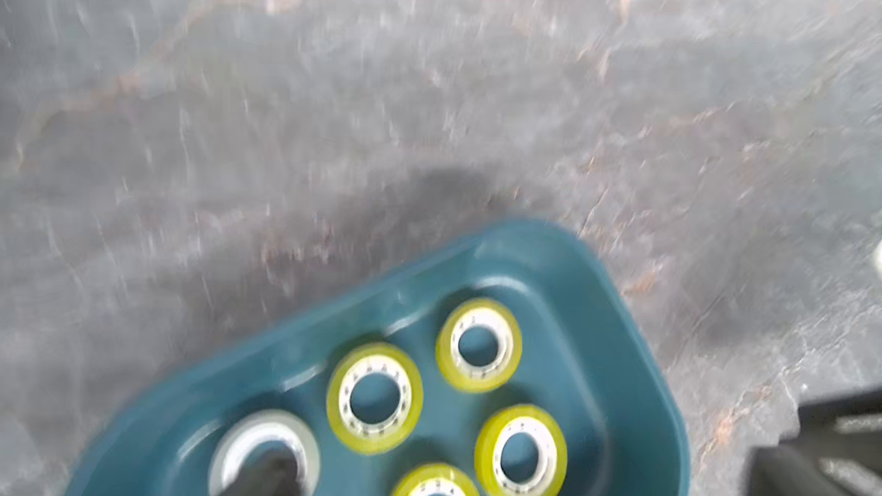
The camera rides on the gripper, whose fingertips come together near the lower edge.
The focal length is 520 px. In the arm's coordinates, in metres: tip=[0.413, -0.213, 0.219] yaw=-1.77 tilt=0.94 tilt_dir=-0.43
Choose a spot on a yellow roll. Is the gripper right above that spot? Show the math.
Yellow roll: at (372, 359)
Spot straight below the gripper: (398, 460)
Error right in the image ≈ -0.019 m
Error up in the image ≈ 0.045 m
Image right, in the arm's axes = (cos(yaw), sin(yaw)) = (cos(-1.77), sin(-1.77)) = (-0.198, -0.980)
Image up, in the arm's axes = (-sin(yaw), cos(yaw)) = (0.980, -0.198)
Move = error right × image right + error up × image up = -0.019 × (-0.198, -0.980) + 0.045 × (0.980, -0.198) = (0.048, 0.010) m
Target = tip + move = (0.413, -0.213) + (0.048, 0.010) = (0.461, -0.203) m
Distance to move = √(0.048² + 0.010²) = 0.049 m
Lined up (within 0.02 m)? 0.049 ≥ 0.02, so no
